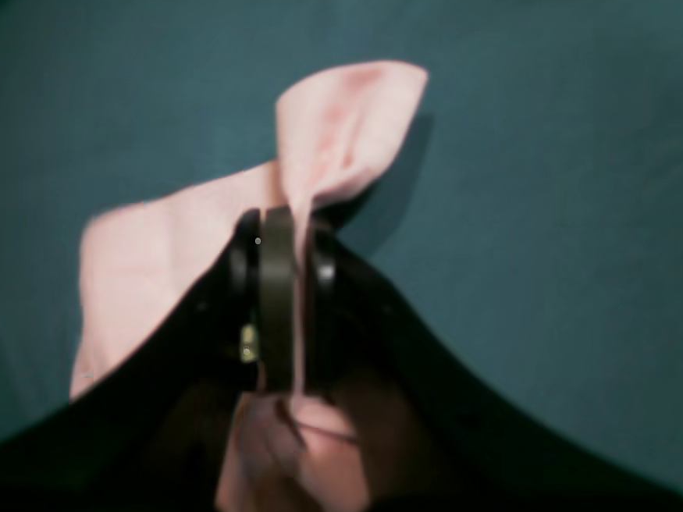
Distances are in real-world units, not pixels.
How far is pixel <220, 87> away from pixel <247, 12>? Around 1.1 inches
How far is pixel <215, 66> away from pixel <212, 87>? Around 0.3 inches
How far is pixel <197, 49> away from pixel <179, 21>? Around 0.8 inches
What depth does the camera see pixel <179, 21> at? Around 6.8 inches
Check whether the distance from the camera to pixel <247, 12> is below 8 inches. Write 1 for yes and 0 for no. 1
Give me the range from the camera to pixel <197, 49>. Around 6.6 inches
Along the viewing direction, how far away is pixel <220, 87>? Around 6.2 inches
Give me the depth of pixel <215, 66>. Around 6.3 inches
